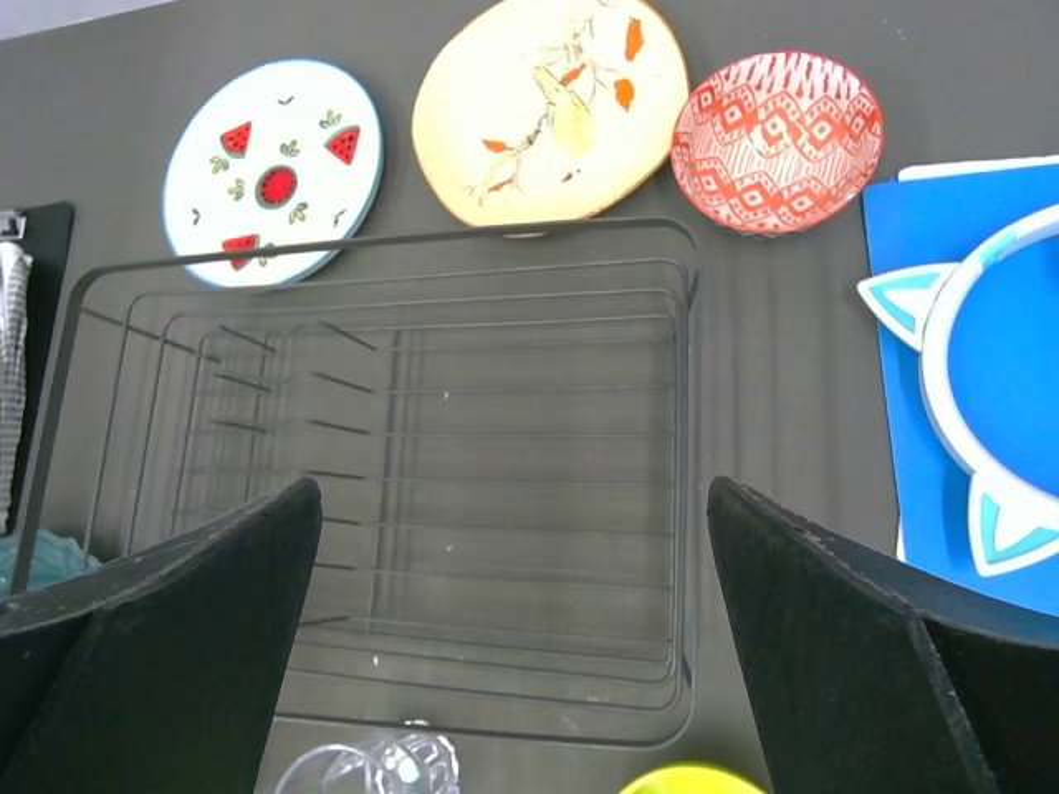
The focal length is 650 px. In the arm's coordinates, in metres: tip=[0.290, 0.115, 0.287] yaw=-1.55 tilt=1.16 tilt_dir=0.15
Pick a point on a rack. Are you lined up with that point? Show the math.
Rack: at (483, 392)
Spot straight below the gripper: (640, 547)
Gap right in the picture ≈ -0.103 m
Gap up in the picture ≈ 0.107 m
Picture right, in the arm's axes = (cos(yaw), sin(yaw)) = (cos(-1.55), sin(-1.55)) = (0.021, -1.000)
Picture up, in the arm's axes = (-sin(yaw), cos(yaw)) = (1.000, 0.021)
Move = gap right × picture right + gap up × picture up = -0.103 × (0.021, -1.000) + 0.107 × (1.000, 0.021) = (0.105, 0.105) m
New position = tip + move = (0.290, 0.115) + (0.105, 0.105) = (0.395, 0.220) m
Distance to move = √(0.105² + 0.105²) = 0.148 m
Lined up (within 0.02 m)? 0.148 ≥ 0.02, so no
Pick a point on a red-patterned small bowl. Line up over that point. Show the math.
Red-patterned small bowl: at (778, 139)
Spot straight below the gripper: (640, 547)
Gap right in the picture ≈ 0.104 m
Gap up in the picture ≈ 0.257 m
Picture right, in the arm's axes = (cos(yaw), sin(yaw)) = (cos(-1.55), sin(-1.55)) = (0.021, -1.000)
Picture up, in the arm's axes = (-sin(yaw), cos(yaw)) = (1.000, 0.021)
Move = gap right × picture right + gap up × picture up = 0.104 × (0.021, -1.000) + 0.257 × (1.000, 0.021) = (0.259, -0.099) m
New position = tip + move = (0.290, 0.115) + (0.259, -0.099) = (0.549, 0.016) m
Distance to move = √(0.259² + (-0.099)²) = 0.277 m
Lined up before the move (within 0.02 m)? 0.277 ≥ 0.02, so no
